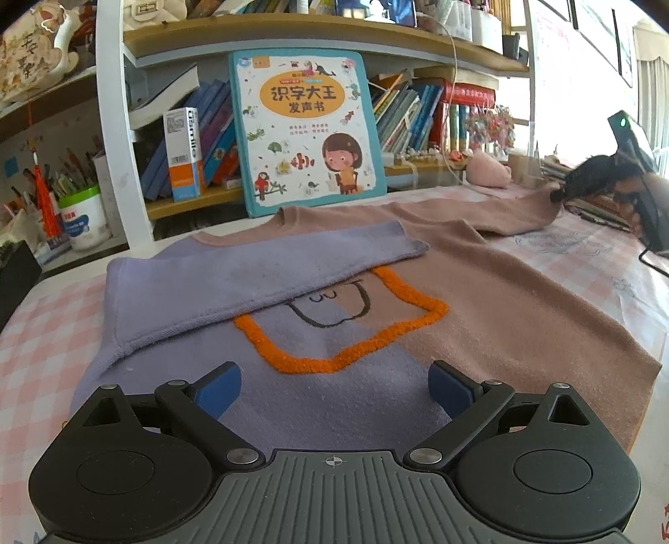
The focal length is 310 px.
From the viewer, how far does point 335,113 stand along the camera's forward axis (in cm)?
47.0

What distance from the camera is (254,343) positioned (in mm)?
201

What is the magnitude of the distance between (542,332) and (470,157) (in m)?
0.54

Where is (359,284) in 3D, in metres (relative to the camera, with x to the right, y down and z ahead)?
(0.020, -0.003, 0.261)

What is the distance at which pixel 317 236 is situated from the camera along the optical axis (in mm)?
344

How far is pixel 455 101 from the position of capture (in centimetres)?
62.2

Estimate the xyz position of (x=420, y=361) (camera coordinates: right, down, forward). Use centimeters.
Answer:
(5.0, 4.3, 17.6)

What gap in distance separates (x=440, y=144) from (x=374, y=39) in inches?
11.32

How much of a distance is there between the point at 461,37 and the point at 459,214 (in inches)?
16.72

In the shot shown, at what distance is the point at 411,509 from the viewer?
0.145ft

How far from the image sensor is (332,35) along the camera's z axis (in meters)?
0.45

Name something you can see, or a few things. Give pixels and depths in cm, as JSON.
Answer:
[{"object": "sweater", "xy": [481, 293], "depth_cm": 24.3}, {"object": "white pen tub", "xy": [84, 218], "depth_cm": 38.2}, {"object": "pink sleeve", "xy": [519, 211], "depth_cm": 42.4}]

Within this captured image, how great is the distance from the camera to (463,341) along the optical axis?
0.619ft

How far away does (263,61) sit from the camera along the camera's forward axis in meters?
0.40

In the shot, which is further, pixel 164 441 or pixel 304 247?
pixel 304 247

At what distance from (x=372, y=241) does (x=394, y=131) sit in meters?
0.40

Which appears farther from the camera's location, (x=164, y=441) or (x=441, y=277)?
(x=441, y=277)

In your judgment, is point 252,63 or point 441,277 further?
point 252,63
